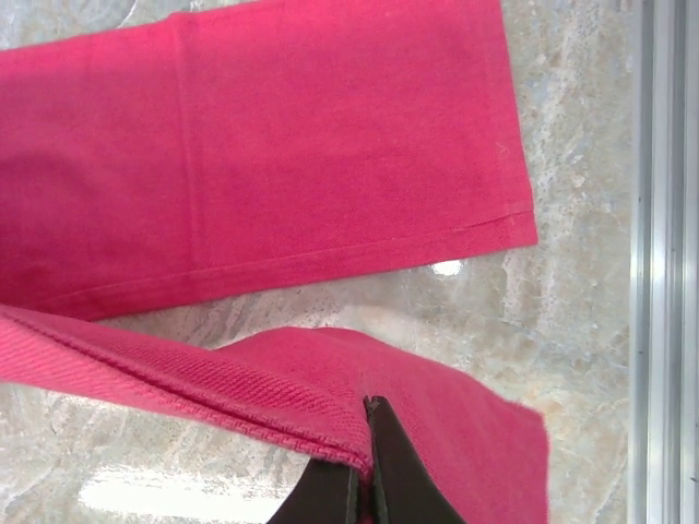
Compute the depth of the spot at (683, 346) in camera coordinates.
298 millimetres.
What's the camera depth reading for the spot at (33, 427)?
323 millimetres.
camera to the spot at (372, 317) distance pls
298 millimetres.
